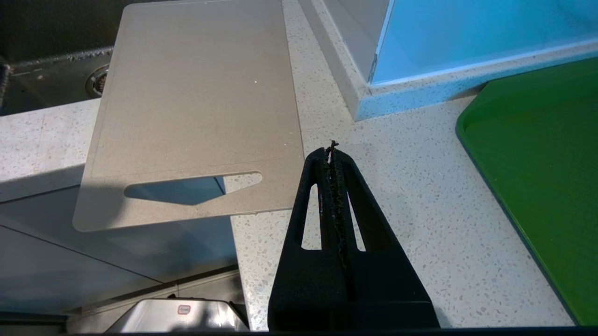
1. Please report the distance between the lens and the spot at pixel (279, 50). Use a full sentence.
The distance between the lens and the spot at pixel (279, 50) is 43.7 cm.
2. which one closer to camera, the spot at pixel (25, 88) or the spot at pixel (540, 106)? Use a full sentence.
Of the spot at pixel (25, 88) and the spot at pixel (540, 106), nearest the camera position is the spot at pixel (540, 106).
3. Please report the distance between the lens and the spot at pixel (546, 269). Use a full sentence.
The camera sees the spot at pixel (546, 269) at a depth of 29.1 cm.
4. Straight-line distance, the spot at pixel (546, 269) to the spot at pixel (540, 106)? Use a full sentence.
The real-world distance between the spot at pixel (546, 269) and the spot at pixel (540, 106) is approximately 22.8 cm.
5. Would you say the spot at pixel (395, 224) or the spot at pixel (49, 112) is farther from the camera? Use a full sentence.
Out of the spot at pixel (395, 224) and the spot at pixel (49, 112), the one further from the camera is the spot at pixel (49, 112).
